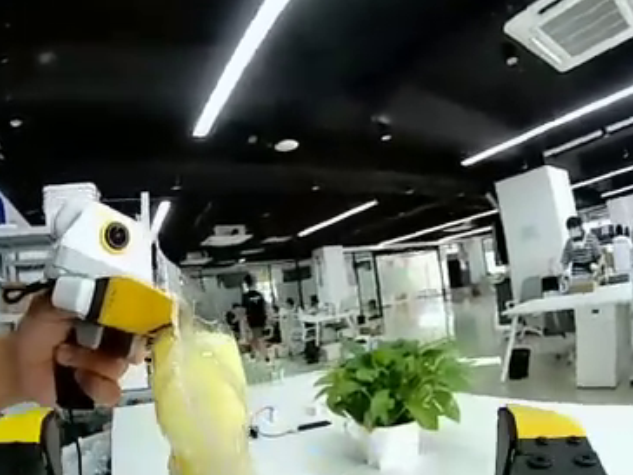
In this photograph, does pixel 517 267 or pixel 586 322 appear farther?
pixel 517 267

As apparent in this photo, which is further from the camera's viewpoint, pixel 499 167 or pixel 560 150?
pixel 499 167

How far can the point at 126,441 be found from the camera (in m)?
1.024

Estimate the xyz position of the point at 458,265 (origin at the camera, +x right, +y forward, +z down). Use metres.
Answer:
(2.532, 6.184, 0.470)

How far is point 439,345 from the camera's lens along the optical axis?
804 millimetres

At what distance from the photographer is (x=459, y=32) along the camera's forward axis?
7.059ft

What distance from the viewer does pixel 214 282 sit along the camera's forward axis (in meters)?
5.856

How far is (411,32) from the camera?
217.5 cm

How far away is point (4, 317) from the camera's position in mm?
1585

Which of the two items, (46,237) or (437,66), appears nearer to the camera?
(46,237)

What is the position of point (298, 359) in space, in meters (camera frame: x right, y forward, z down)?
(-0.277, 5.769, 1.989)

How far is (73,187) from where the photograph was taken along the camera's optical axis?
220.3cm

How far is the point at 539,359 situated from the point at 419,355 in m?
3.939

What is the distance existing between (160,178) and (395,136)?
8.499ft

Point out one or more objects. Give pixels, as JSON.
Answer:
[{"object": "clear bag", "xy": [204, 427]}]

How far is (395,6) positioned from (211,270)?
16.352 ft

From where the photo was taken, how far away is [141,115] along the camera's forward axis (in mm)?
2671

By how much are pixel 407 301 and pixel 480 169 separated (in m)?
2.507
